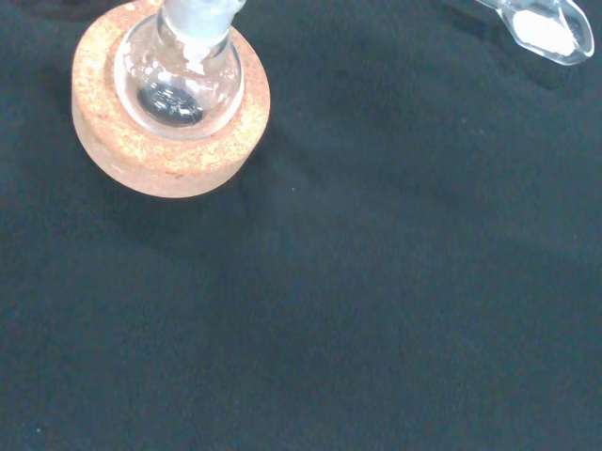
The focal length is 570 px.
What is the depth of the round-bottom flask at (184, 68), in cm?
22.0
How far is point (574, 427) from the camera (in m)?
0.29
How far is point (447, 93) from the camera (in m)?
0.32
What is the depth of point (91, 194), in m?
0.23
